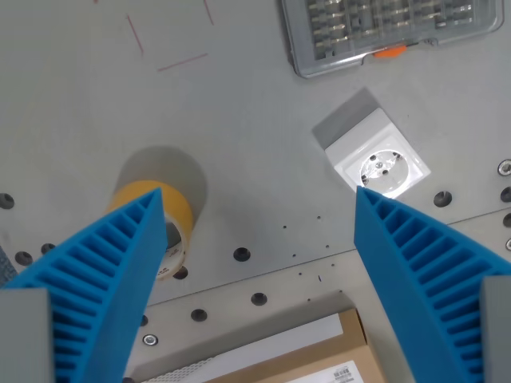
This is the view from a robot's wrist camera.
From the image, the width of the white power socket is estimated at 59 millimetres.
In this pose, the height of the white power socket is 51 millimetres.
